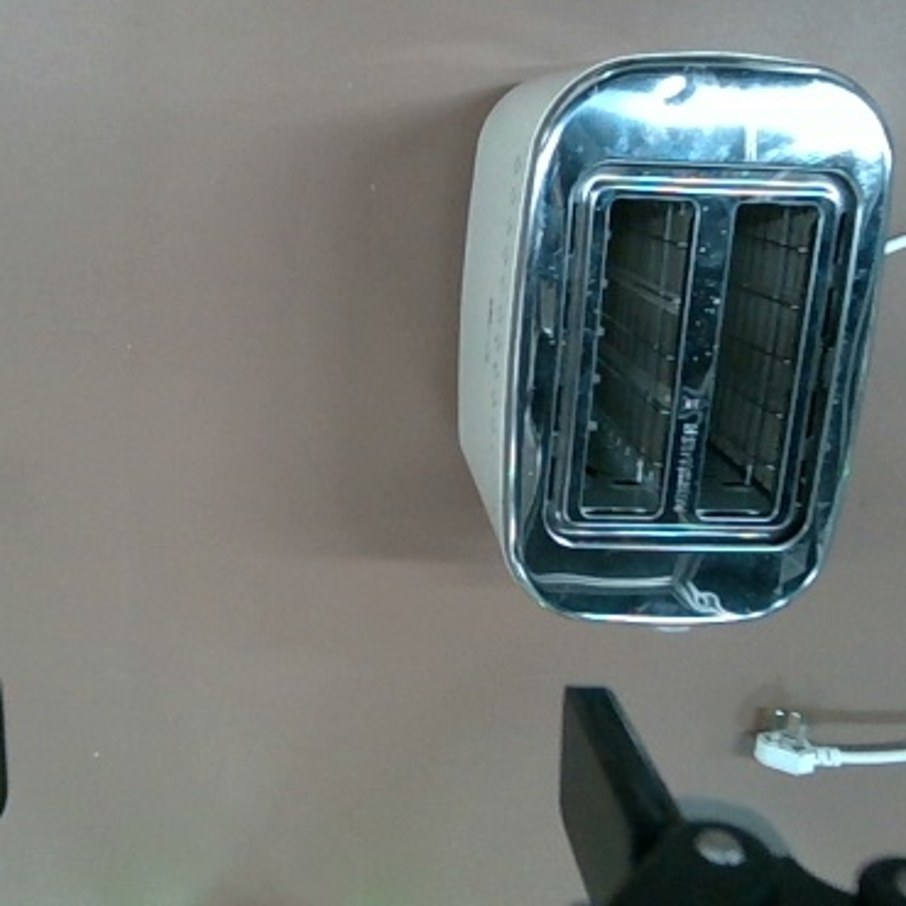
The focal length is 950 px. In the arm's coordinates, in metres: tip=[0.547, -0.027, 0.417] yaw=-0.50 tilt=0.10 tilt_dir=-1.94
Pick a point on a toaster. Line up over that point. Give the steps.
Toaster: pixel (677, 348)
Going straight down, the gripper lands at: (320, 311)
Gap right in the picture ≈ 0.152 m
Gap up in the picture ≈ 0.011 m (measured in the arm's xy plane; from this camera angle, the point appears below the landing spot)
Picture right, in the arm's axes = (cos(yaw), sin(yaw)) = (cos(-0.50), sin(-0.50)) = (0.878, -0.479)
Picture up, in the arm's axes = (-sin(yaw), cos(yaw)) = (0.479, 0.878)
Move = gap right · picture right + gap up · picture up = 0.152 · (0.878, -0.479) + 0.011 · (0.479, 0.878) = (0.139, -0.063) m
Goal = tip + move = (0.547, -0.027) + (0.139, -0.063) = (0.686, -0.090) m
Distance to move = √(0.139² + (-0.063)²) = 0.153 m
Already lined up (within 0.02 m)? 0.153 ≥ 0.02, so no
